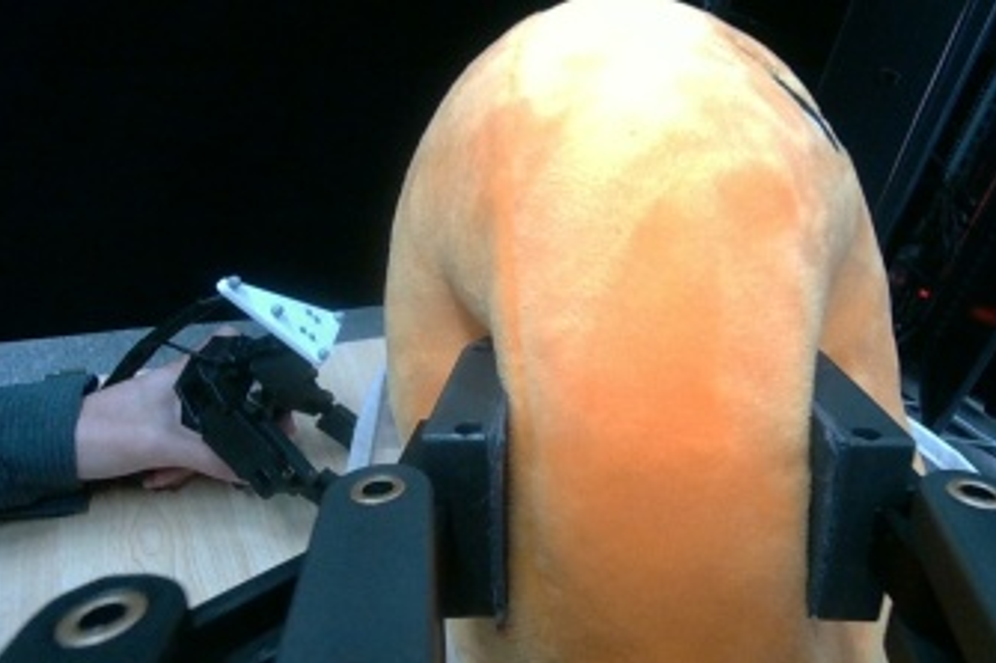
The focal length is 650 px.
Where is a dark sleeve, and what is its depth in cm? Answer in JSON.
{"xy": [7, 423], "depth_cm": 35.2}
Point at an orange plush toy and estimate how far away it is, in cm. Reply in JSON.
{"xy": [631, 227], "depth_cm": 7.9}
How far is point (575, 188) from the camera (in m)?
0.080
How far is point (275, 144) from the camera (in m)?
1.175
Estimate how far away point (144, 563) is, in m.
0.372
